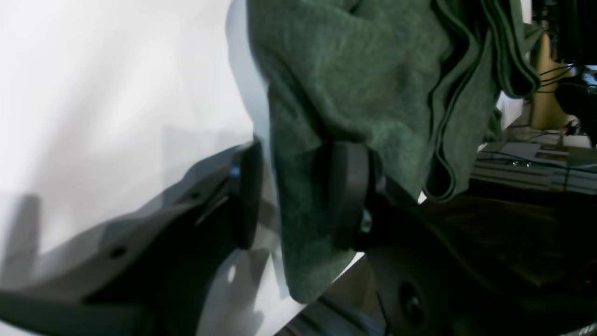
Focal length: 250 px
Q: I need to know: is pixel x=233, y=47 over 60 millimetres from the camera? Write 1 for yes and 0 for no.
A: 1
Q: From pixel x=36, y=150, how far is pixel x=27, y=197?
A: roughly 14 millimetres
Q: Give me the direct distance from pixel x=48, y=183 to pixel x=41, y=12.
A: roughly 46 millimetres
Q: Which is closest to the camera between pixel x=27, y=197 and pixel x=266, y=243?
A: pixel x=27, y=197
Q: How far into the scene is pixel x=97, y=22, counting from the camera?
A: roughly 72 millimetres
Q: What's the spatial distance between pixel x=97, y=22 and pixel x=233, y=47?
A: roughly 42 millimetres
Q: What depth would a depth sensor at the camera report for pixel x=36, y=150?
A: roughly 69 millimetres
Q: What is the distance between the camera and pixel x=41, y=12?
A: roughly 65 millimetres
